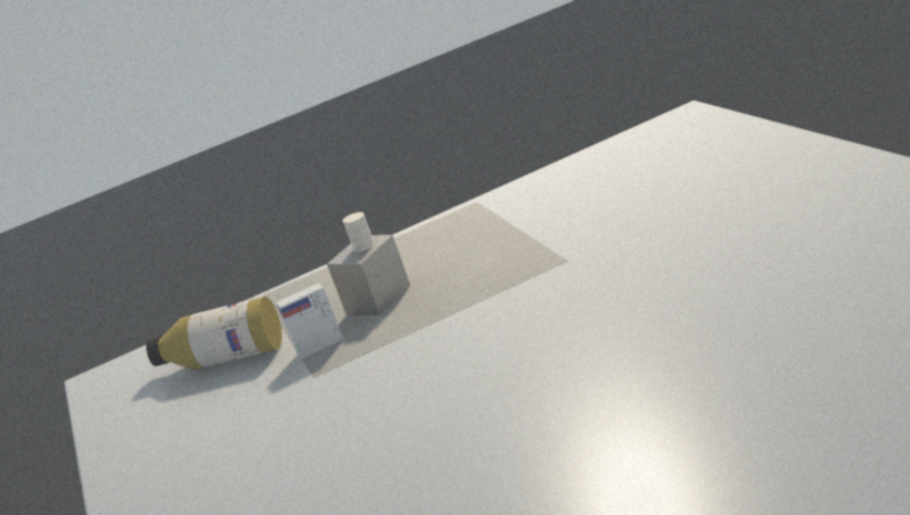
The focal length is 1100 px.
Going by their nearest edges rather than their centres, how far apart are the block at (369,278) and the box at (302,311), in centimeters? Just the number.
4

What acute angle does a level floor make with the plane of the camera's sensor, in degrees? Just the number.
67

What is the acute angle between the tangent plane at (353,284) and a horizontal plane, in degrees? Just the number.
90

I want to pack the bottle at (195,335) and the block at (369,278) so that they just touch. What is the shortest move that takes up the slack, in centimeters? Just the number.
7

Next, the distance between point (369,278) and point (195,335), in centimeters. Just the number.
18

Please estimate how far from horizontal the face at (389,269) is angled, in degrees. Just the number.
90

